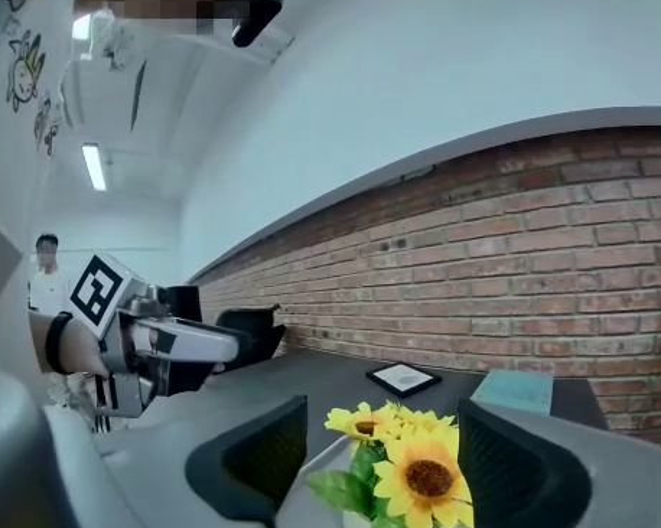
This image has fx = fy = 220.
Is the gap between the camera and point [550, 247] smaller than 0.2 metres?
No.

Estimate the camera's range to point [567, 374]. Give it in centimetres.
Approx. 30.5 centimetres.

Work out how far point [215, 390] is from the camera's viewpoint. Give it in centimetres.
Approx. 66.3 centimetres.

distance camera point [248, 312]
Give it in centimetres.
Approx. 100.3 centimetres.

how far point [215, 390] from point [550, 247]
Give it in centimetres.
Approx. 111.0 centimetres.

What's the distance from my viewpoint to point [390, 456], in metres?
Approx. 0.120 metres.

